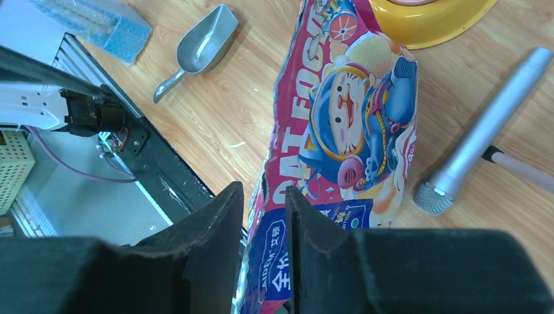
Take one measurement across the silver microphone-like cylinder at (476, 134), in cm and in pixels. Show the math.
Physical size ≈ 23.3 cm
Edge pixels: (424, 209), (539, 47)
Apparent size = sqrt((539 - 424)^2 + (209 - 47)^2) = 199 px
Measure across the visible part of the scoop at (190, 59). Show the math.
Physical size ≈ 21.8 cm
Edge pixels: (153, 96), (234, 16)
Apparent size = sqrt((234 - 153)^2 + (96 - 16)^2) = 114 px
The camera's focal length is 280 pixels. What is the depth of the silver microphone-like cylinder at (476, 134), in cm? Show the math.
Depth = focal length * physical size / apparent size = 280 * 23.3 / 199 = 32.8 cm
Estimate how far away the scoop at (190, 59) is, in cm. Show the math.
Depth = focal length * physical size / apparent size = 280 * 21.8 / 114 = 53.5 cm
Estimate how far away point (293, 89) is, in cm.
19.7
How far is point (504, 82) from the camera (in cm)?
34.6
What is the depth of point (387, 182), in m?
0.307
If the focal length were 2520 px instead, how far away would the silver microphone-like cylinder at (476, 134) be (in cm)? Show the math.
Depth = focal length * physical size / apparent size = 2520 * 23.3 / 199 = 295.1 cm
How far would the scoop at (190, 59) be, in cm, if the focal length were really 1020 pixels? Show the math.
Depth = focal length * physical size / apparent size = 1020 * 21.8 / 114 = 195.1 cm
